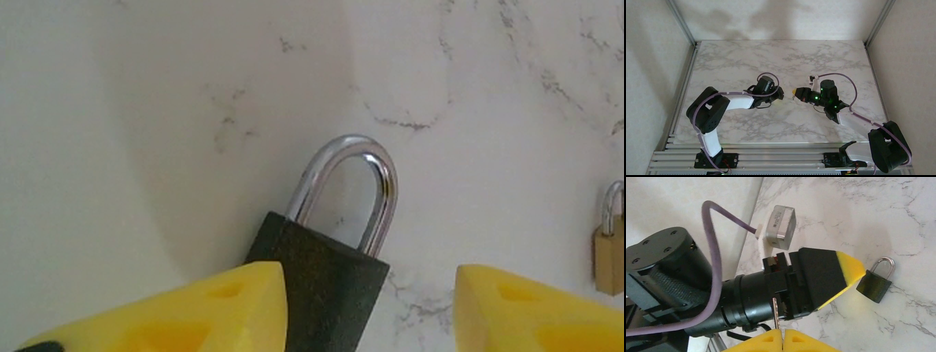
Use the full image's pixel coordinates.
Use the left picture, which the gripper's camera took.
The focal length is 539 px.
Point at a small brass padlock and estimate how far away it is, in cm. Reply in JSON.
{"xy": [617, 258], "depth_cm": 20.7}
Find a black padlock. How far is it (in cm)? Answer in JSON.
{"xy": [324, 297], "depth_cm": 10.6}
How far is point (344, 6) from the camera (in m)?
0.117
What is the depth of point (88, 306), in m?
0.089
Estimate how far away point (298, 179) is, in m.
0.114
